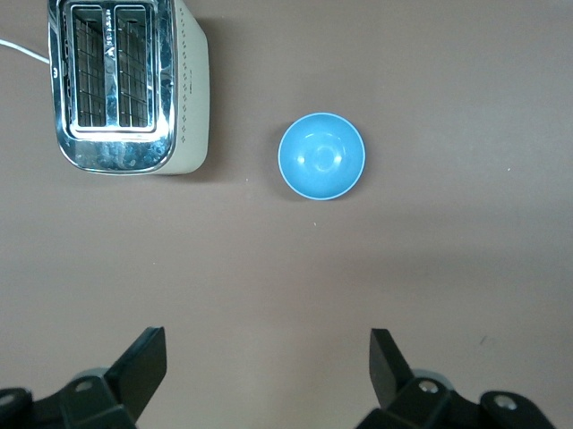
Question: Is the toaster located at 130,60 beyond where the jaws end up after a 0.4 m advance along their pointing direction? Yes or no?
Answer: no

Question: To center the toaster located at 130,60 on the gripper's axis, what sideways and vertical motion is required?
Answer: left: 0.193 m, then up: 0.239 m

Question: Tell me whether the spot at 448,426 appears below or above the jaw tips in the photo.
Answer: below

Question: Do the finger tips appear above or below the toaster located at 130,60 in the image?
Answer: below

